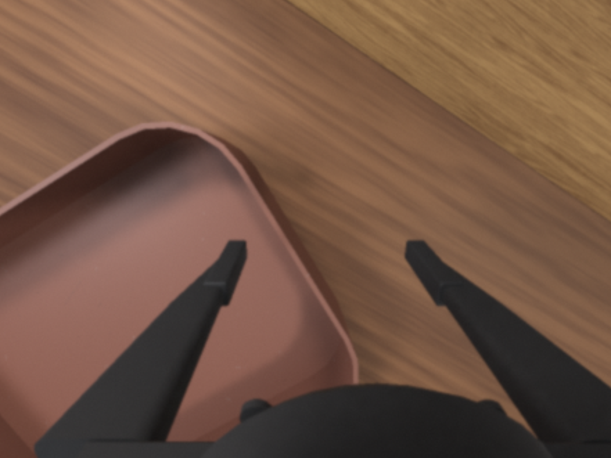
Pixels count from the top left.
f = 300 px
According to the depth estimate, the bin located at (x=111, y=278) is 0.219 m from the camera.
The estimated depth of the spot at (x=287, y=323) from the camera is 0.230 m.
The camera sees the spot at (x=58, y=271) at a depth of 0.216 m.
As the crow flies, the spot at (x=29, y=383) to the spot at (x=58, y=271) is 0.096 m.
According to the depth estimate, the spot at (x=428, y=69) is 0.966 m from the camera.
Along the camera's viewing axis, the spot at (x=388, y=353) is 0.241 m out.
